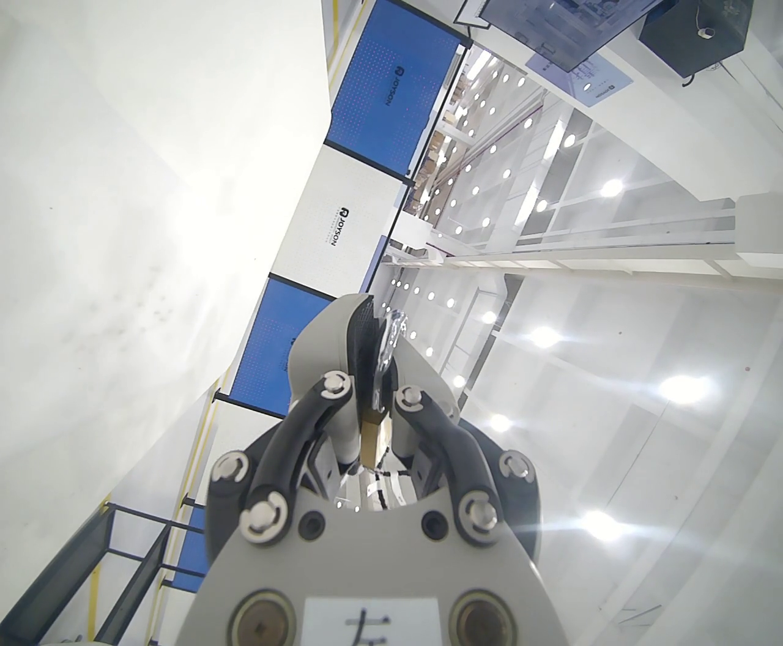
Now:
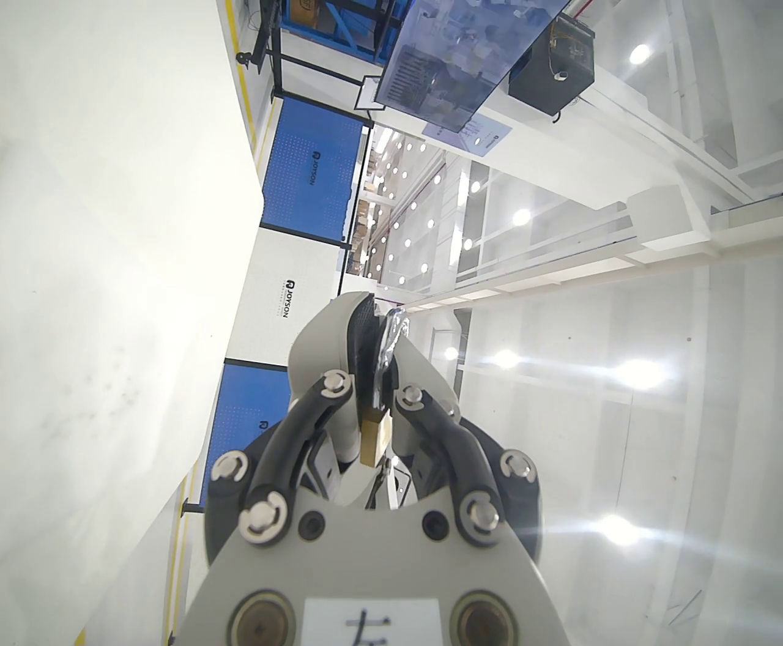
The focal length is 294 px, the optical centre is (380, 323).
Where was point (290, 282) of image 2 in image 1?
[344, 210]
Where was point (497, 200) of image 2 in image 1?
[590, 162]
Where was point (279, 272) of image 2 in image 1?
[335, 198]
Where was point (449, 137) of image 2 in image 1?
[556, 75]
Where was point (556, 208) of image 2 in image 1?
[655, 187]
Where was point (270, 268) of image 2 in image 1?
[326, 192]
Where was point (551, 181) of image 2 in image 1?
[660, 155]
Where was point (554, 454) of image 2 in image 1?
[563, 440]
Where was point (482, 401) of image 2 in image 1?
[505, 372]
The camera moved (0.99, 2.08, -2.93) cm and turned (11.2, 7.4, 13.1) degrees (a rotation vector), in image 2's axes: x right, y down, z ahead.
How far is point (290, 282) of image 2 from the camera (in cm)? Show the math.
Same point in image 1: (344, 210)
Lens distortion: small
Corrected for the turn = (344, 210) rotated by (-11.2, -7.4, -13.1) degrees = (290, 284)
Disparity in y = 284 − 282 = 2 px, too small to triangulate
Depth ≈ 303.8 cm
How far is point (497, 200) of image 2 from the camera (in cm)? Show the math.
Same point in image 1: (590, 162)
Lens distortion: too large to triangulate
Depth ≈ 815.8 cm
